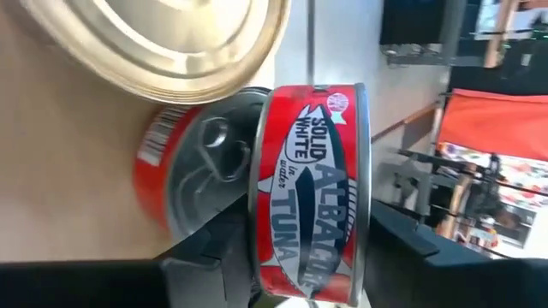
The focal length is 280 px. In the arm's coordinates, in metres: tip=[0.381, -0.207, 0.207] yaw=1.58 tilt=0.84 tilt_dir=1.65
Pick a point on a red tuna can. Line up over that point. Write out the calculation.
Red tuna can: pixel (312, 188)
Where the gripper would land: (251, 179)
Offset right in the image ≈ -0.020 m (measured in the arm's xy plane; from this camera angle, the point appears right of the landing spot)
Offset up in the image ≈ 0.017 m (measured in the arm's xy plane; from this camera angle, the point appears below the landing spot)
Image right, in the arm's axes = (cos(yaw), sin(yaw)) = (cos(1.58), sin(1.58)) = (-0.009, 1.000)
Image up, in the arm's axes = (-sin(yaw), cos(yaw)) = (-1.000, -0.009)
Move = offset right × image right + offset up × image up = -0.020 × (-0.009, 1.000) + 0.017 × (-1.000, -0.009) = (-0.017, -0.020) m
New position = tip + move = (0.381, -0.207) + (-0.017, -0.020) = (0.364, -0.227) m
Length of the move = √((-0.017)² + (-0.020)²) = 0.026 m
Lined up to begin with (within 0.02 m)? 0.026 ≥ 0.02, so no
